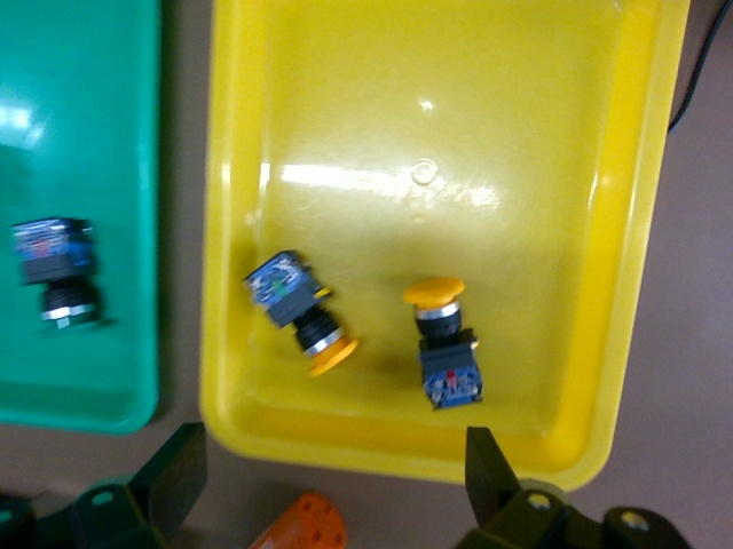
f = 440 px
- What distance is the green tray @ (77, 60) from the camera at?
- 29.7 cm
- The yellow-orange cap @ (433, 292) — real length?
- 3.8 cm
